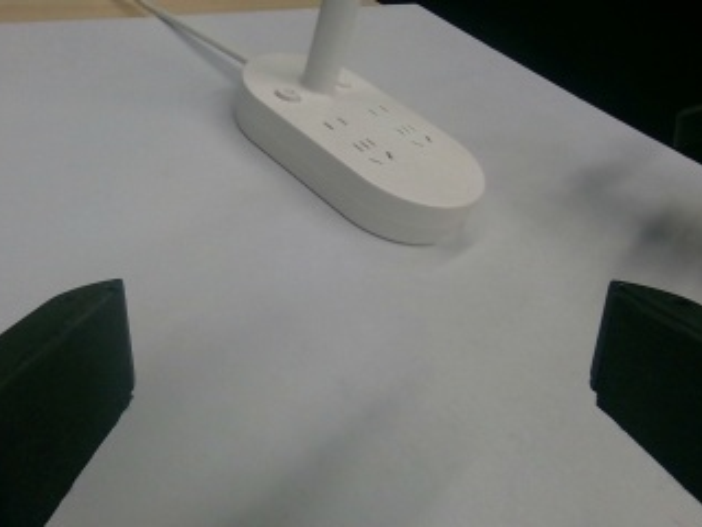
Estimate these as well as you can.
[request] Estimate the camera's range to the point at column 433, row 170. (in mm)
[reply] ~285 mm
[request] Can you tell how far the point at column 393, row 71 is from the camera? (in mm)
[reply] ~455 mm
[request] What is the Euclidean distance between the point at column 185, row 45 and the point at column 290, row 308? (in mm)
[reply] ~263 mm
